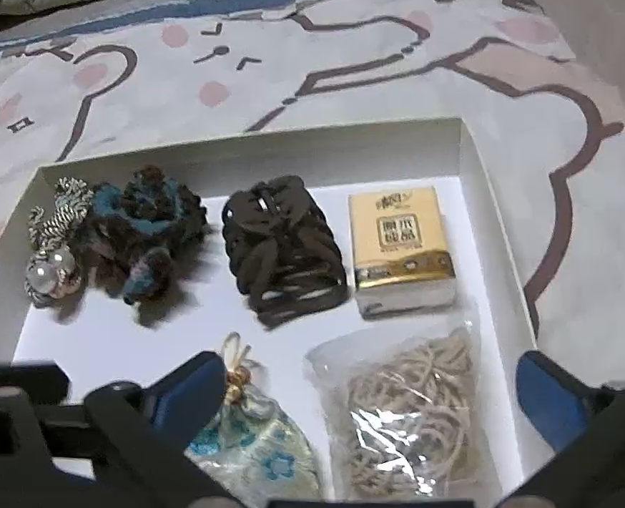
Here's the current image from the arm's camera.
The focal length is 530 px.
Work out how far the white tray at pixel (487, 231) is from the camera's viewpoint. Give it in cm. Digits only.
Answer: 29
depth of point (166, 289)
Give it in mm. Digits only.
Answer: 327
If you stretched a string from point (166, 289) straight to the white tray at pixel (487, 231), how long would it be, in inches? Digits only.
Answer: 8
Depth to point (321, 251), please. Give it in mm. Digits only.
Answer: 290
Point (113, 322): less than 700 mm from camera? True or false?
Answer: True.
